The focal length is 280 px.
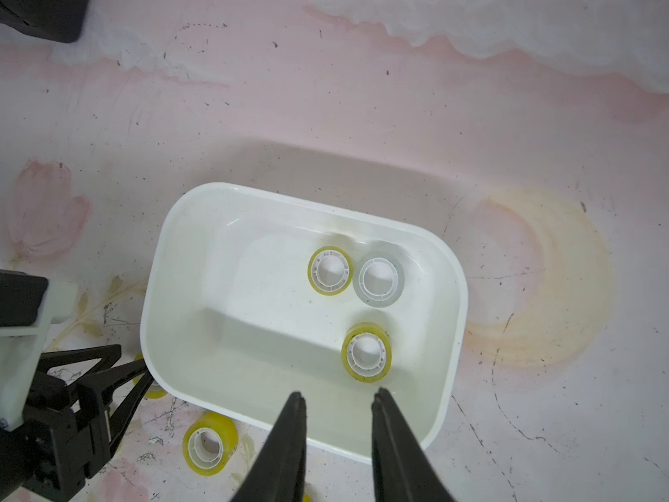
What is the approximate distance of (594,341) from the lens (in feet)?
0.81

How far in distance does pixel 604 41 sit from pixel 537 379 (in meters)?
0.29

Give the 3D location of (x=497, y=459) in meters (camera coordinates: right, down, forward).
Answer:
(0.146, 0.175, 0.255)

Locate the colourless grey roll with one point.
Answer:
(379, 280)

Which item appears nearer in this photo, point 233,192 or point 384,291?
point 233,192

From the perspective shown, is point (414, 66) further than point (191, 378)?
Yes

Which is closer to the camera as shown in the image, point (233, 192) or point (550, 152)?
point (233, 192)

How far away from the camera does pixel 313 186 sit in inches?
11.14

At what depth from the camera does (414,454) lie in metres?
0.07

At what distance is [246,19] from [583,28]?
0.33 m

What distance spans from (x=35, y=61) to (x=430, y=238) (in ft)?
1.59

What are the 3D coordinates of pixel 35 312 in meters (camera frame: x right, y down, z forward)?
(-0.197, 0.038, 0.186)

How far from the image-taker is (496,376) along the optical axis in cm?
25.6

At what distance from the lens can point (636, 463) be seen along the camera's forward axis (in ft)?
0.79

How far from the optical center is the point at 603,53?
0.25 metres

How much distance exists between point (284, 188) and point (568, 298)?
0.917ft

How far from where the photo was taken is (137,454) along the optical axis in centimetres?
30.1

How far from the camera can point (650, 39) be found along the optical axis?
0.24m
